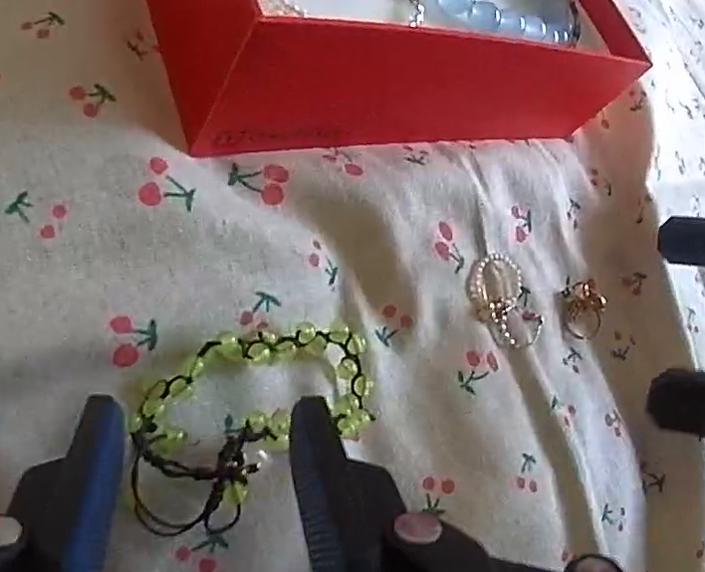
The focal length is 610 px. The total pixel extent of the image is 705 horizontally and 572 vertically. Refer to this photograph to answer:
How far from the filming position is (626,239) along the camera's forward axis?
254 mm

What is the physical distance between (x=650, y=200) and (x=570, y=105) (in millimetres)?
64

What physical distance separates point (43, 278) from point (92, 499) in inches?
2.63

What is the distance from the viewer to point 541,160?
0.239 m

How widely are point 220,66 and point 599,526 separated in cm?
19.0

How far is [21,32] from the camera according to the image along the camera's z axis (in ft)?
0.469

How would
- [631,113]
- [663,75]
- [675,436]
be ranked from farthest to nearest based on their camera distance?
[663,75], [631,113], [675,436]

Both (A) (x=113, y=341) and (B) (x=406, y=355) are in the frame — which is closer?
(A) (x=113, y=341)

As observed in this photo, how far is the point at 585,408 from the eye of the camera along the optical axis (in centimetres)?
20.9

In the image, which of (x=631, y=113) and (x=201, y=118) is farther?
(x=631, y=113)

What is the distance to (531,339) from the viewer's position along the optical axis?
206mm

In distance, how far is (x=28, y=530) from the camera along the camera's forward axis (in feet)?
0.232

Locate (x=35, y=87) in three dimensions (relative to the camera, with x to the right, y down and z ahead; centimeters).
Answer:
(-8.2, -5.3, 14.0)

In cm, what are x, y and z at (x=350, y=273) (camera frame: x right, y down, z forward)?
(-0.1, -0.4, 17.7)

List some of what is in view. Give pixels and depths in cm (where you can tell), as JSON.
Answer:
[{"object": "red box", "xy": [387, 74], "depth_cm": 15.9}, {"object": "yellow-green bead bracelet", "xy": [258, 378]}]

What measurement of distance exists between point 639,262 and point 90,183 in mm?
222

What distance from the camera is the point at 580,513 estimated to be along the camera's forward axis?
19.0cm

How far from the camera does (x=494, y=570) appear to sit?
76 mm
